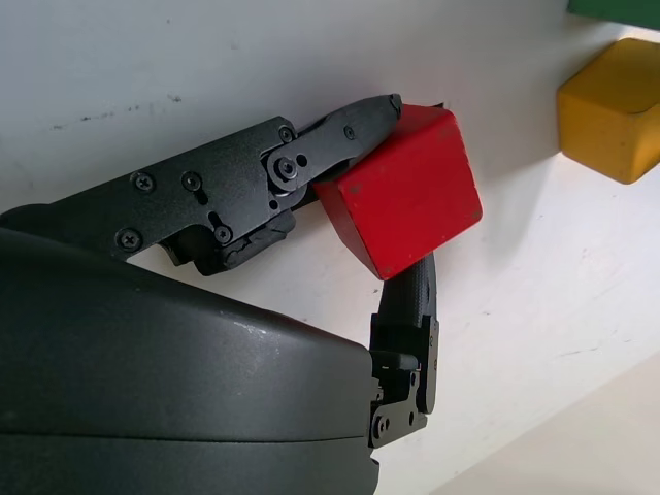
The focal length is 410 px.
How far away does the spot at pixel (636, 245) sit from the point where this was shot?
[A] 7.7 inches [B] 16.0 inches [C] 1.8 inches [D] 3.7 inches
B
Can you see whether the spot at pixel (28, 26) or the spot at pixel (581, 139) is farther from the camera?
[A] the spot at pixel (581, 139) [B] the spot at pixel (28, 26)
A
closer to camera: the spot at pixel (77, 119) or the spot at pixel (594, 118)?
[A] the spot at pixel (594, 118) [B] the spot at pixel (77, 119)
B
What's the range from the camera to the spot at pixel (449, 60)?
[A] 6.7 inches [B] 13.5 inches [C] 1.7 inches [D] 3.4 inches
A
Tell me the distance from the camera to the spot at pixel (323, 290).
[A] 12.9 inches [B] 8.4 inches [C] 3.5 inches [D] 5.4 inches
B
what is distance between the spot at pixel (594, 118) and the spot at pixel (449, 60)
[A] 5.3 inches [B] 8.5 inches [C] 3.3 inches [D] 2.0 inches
C
